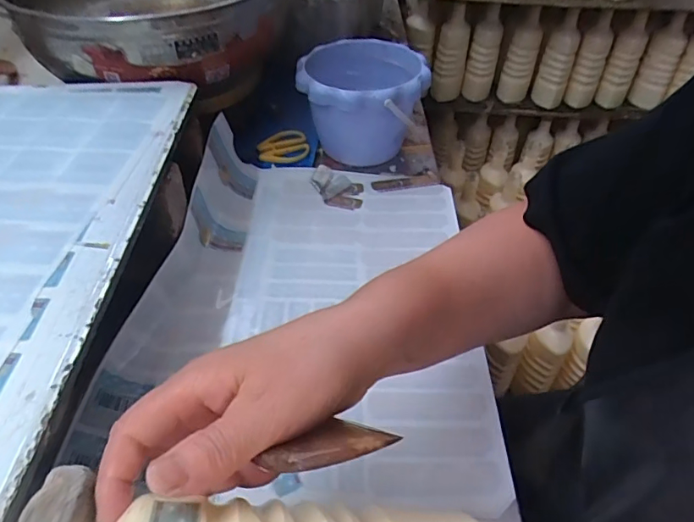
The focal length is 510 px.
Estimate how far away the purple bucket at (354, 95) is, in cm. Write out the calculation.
Edges: (295, 83), (431, 83)
True size ≈ 16.8 cm
Size in the image = 431 - 295 = 136 px
Depth = focal length × true size / size in the image = 510 × 16.8 / 136 = 63.0 cm
